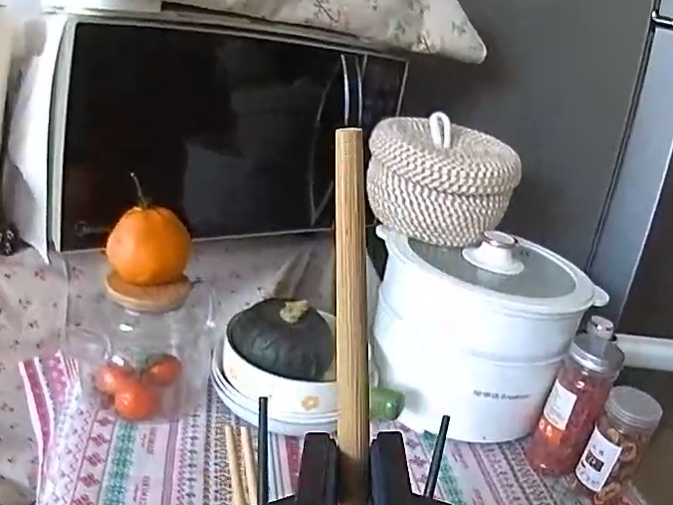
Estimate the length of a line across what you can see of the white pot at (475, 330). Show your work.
True size ≈ 22.3 cm
Edge pixels: (484, 441), (494, 232)
Apparent size = √((494 − 484)² + (441 − 232)²) = 209 px
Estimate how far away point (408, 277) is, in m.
0.611
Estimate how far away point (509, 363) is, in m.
0.588
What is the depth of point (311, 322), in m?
0.609
